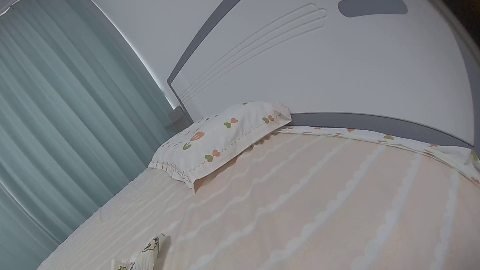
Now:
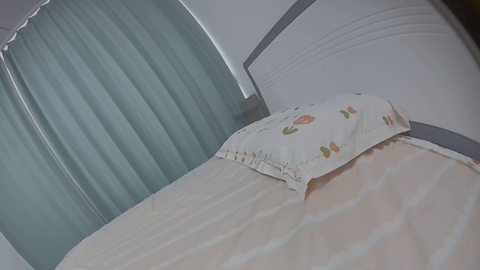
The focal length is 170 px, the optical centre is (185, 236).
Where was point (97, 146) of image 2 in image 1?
[42, 169]
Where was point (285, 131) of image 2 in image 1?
[184, 147]
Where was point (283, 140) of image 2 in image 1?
[182, 154]
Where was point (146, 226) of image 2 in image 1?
[97, 235]
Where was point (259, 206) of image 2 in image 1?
[169, 204]
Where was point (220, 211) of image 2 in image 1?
[147, 212]
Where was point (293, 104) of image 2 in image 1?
[208, 114]
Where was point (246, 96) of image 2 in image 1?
[174, 107]
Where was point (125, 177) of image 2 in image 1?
[72, 196]
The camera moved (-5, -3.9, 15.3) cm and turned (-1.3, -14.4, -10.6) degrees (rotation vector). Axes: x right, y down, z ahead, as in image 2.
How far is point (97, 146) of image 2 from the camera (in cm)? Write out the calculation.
Match in image 1: (42, 169)
Lens distortion: too large to triangulate
Estimated depth: about 125.5 cm
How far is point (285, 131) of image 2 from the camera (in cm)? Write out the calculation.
Match in image 1: (184, 147)
Lens distortion: too large to triangulate
Estimated depth: about 29.7 cm
